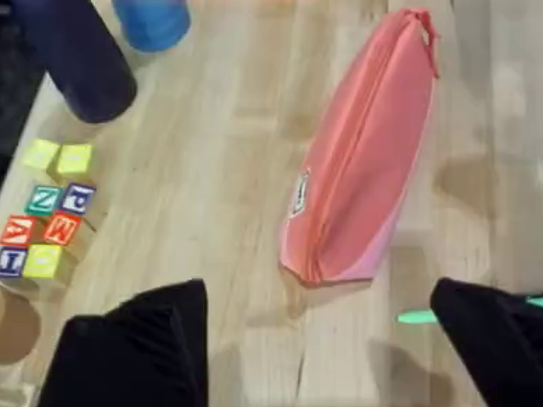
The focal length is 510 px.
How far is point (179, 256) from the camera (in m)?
0.443
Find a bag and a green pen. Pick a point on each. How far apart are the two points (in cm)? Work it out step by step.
Bag: pixel (356, 154), depth ≈ 34.3 cm
Green pen: pixel (417, 318), depth ≈ 37.3 cm
Difference in the image plane ≈ 12.6 cm
Depth difference = 37.3 - 34.3 = 3.0 cm
Straight-line distance = √(difference in the image plane² + depth difference²) = √(12.6² + 3.0²) = 13.0 cm
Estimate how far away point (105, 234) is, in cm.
46.9
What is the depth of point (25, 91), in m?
1.810
